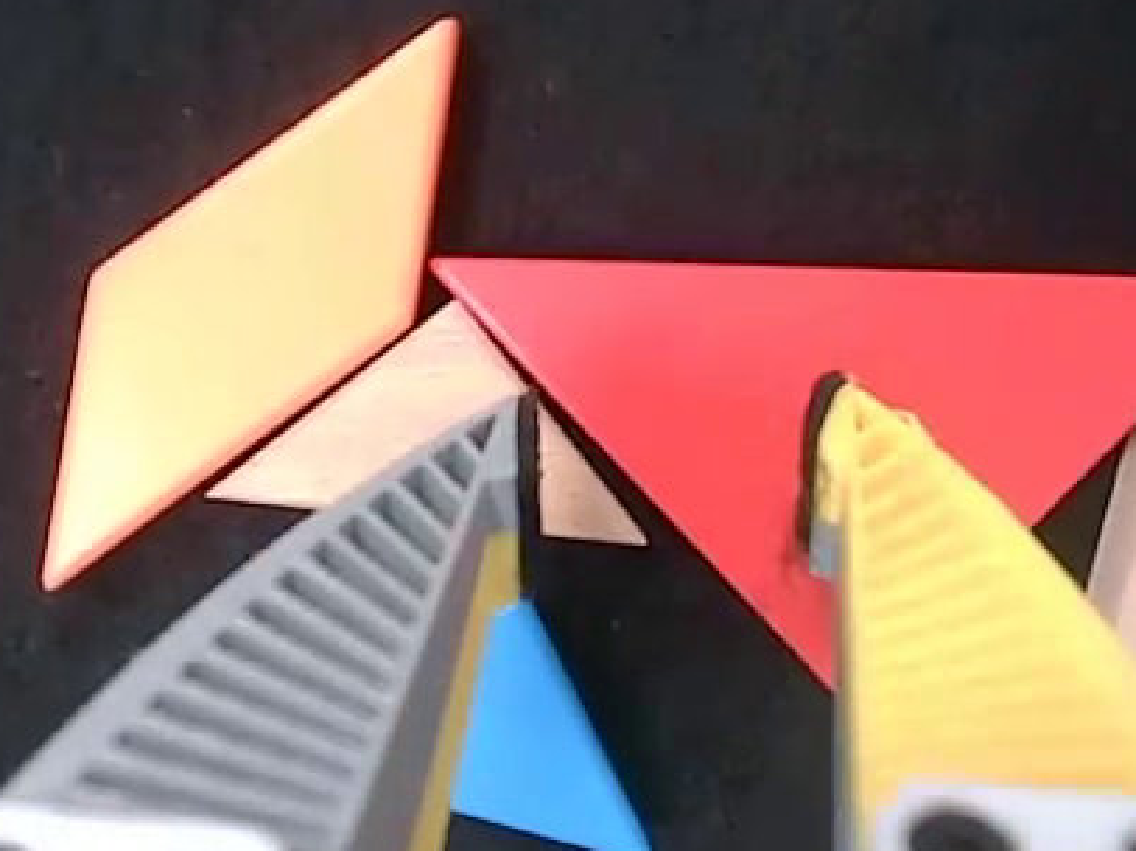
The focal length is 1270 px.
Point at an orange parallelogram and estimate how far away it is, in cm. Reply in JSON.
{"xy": [253, 303], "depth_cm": 13.6}
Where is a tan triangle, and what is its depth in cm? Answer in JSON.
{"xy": [407, 418], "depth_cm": 13.8}
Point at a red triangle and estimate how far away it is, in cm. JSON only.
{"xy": [854, 356], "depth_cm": 14.2}
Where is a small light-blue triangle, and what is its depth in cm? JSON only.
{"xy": [547, 740], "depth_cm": 13.7}
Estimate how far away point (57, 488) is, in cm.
14.3
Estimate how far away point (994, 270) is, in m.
0.151
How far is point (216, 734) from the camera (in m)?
0.084
